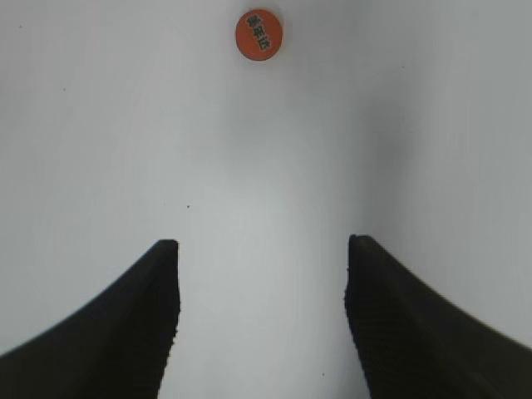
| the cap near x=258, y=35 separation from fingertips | 16.9 centimeters |
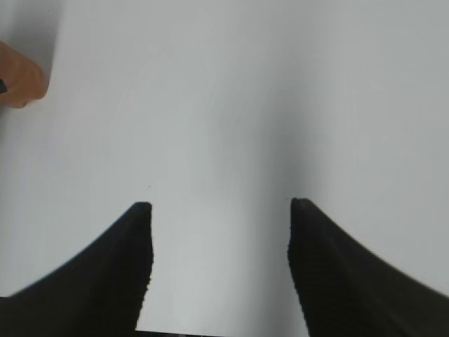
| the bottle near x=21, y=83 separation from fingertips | 36.0 centimeters |
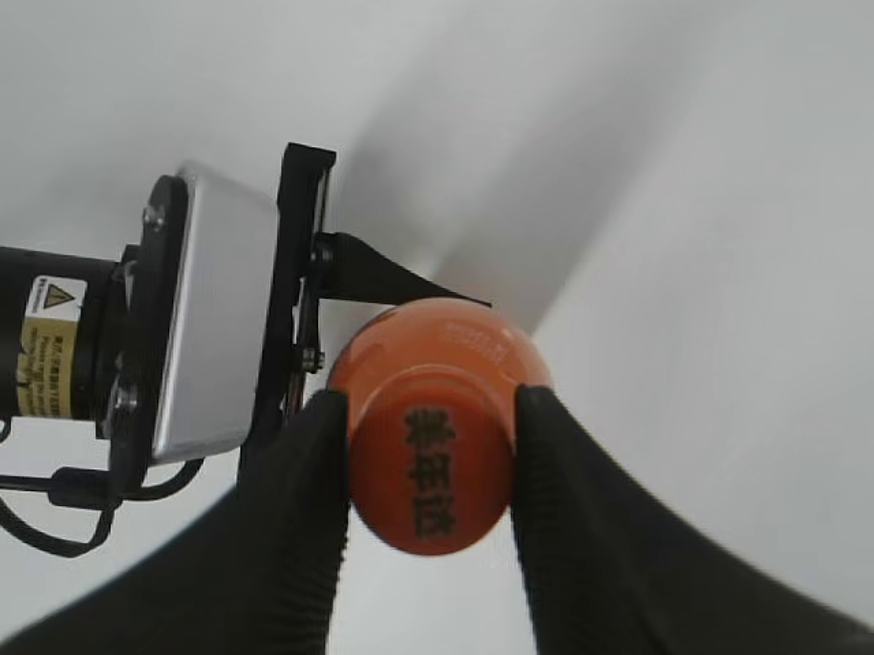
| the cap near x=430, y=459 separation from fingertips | 0.8 centimeters |
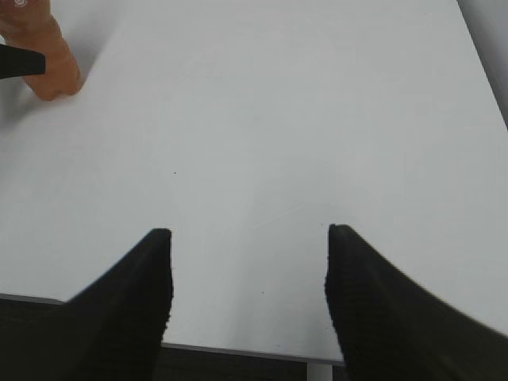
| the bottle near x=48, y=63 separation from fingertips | 40.1 centimeters |
